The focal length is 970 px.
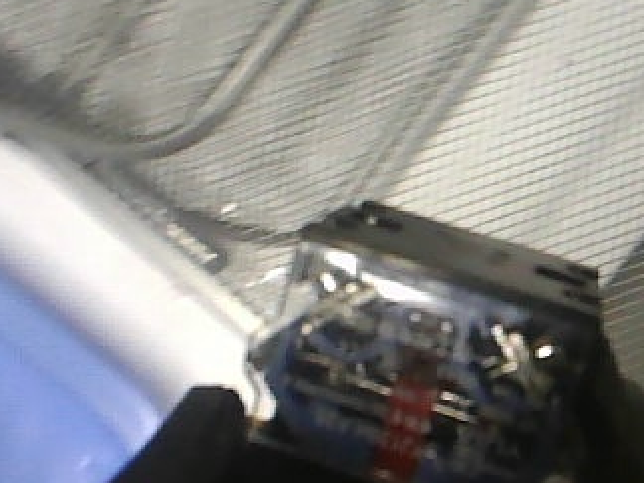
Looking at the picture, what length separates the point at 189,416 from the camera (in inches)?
4.43

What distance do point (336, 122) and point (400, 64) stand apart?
32mm

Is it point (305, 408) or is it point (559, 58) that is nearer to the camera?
point (305, 408)

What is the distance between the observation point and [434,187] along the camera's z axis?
14.32 inches

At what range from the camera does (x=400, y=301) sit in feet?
0.355

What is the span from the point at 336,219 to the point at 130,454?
286mm

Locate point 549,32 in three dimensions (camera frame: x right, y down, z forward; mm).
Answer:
(86, -79, 361)

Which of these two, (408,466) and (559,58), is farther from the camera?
(559,58)

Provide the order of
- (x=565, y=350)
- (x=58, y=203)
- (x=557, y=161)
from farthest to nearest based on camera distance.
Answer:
(x=58, y=203) → (x=557, y=161) → (x=565, y=350)

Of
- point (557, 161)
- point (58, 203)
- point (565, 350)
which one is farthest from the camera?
point (58, 203)

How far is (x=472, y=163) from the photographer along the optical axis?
362 mm

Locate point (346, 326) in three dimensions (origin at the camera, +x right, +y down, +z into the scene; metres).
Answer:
(0.003, 0.010, 0.110)

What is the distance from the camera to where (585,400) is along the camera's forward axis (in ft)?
0.354

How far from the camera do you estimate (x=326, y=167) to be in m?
0.357

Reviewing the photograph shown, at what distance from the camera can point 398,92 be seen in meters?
0.356

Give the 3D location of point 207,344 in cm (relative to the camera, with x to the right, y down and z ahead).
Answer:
(-4.5, 4.1, 39.0)

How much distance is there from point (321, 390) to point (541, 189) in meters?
0.262

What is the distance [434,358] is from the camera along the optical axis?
108 millimetres

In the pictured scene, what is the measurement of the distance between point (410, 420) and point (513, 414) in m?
0.011

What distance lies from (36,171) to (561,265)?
320 millimetres

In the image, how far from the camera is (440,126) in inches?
14.35

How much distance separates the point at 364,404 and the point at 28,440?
309 millimetres
